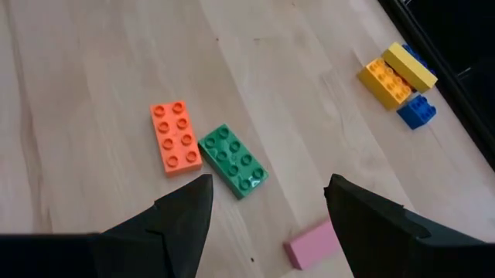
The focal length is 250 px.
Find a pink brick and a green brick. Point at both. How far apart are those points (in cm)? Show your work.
Pink brick: pixel (313, 243), depth ~ 21.9 cm
Green brick: pixel (232, 160), depth ~ 22.3 cm
Gap in the image plane ~ 10.2 cm
Depth gap = 22.3 - 21.9 = 0.4 cm
Distance = sqrt(gap in the image plane**2 + depth gap**2) = sqrt(10.2**2 + 0.4**2) = 10.2 cm
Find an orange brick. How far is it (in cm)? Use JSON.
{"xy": [175, 137], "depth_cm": 21.6}
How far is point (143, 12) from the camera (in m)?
0.28
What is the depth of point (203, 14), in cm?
30.3
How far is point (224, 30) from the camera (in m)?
0.30
